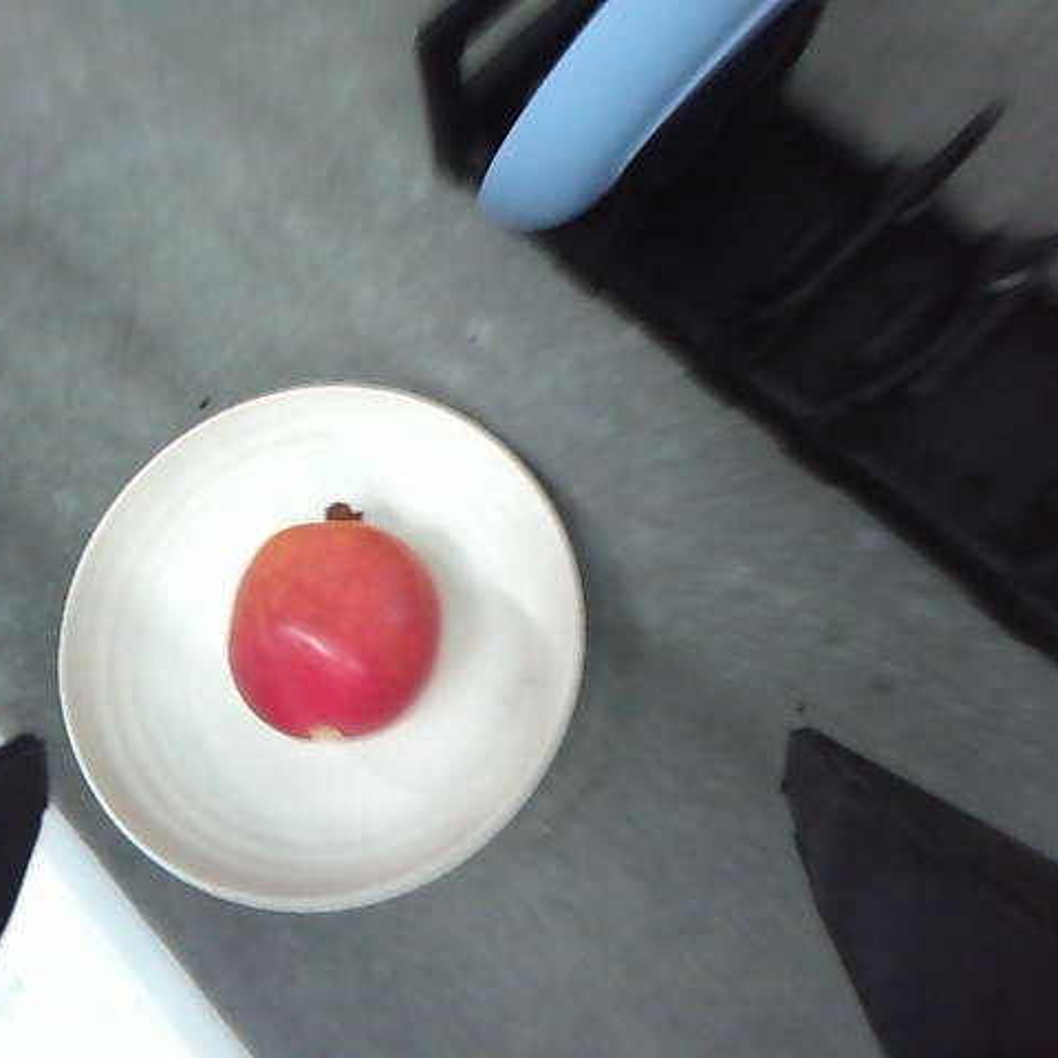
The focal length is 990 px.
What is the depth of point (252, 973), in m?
0.368
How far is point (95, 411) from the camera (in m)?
0.450
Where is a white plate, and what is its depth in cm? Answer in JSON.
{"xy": [272, 821], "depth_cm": 37.8}
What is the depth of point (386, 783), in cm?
38.0
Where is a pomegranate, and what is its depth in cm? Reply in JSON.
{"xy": [336, 622], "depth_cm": 32.8}
